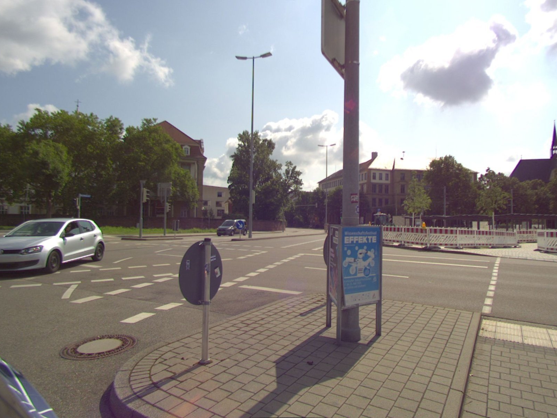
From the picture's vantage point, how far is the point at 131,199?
6701 centimetres

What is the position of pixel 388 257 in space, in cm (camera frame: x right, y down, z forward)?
(421, 180, 1309)

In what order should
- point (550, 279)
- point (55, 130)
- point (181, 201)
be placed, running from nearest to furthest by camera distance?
1. point (550, 279)
2. point (55, 130)
3. point (181, 201)

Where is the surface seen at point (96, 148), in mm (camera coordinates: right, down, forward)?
(-30916, -10075, 60361)

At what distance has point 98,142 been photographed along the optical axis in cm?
5796

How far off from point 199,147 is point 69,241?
70.5m

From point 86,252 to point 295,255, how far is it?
23.8 ft

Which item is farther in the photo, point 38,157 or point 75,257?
point 38,157

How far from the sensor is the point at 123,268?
1049 cm

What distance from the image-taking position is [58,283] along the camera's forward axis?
815 cm

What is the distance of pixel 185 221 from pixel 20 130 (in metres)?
27.8

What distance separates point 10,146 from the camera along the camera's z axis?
57510 millimetres

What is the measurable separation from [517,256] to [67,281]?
1686 centimetres

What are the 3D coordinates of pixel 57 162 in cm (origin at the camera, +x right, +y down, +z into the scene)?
(-2574, -533, 4155)

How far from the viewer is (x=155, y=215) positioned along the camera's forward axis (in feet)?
245

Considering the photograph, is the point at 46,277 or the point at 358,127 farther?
the point at 46,277

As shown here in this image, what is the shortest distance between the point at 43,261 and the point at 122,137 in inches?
2325

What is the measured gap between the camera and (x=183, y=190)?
62911mm

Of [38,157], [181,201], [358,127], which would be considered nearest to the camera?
[358,127]

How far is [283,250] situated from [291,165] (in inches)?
2502

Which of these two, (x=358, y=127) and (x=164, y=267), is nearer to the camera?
(x=358, y=127)

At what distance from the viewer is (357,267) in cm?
1048

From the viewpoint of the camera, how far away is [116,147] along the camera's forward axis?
57198mm
